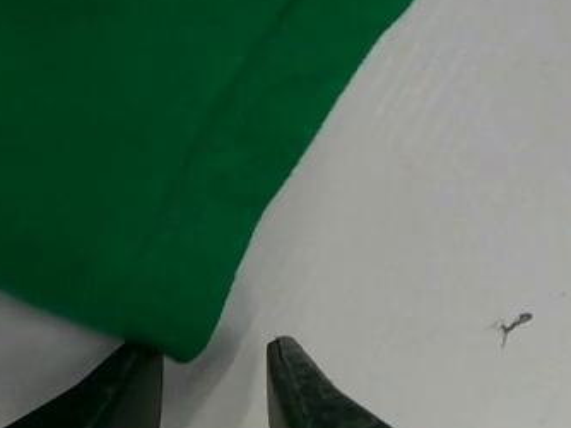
Let me know the depth of the green cloth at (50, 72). Reply in plain English.

12.0 centimetres or so.

The gripper must shift which way to line up with the green cloth, left or right? Reply in plain English.

Should be left.

